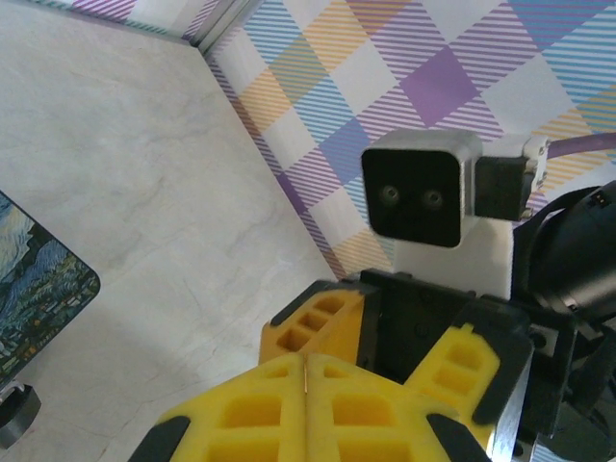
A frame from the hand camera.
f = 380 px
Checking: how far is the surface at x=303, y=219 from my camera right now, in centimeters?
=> 75.4cm
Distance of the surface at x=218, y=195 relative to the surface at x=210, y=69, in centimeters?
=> 33.7cm
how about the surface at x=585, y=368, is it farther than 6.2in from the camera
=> yep
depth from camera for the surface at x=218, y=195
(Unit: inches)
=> 21.3in
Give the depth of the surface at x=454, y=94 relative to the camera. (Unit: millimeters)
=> 583mm
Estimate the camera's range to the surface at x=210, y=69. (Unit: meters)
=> 0.737m
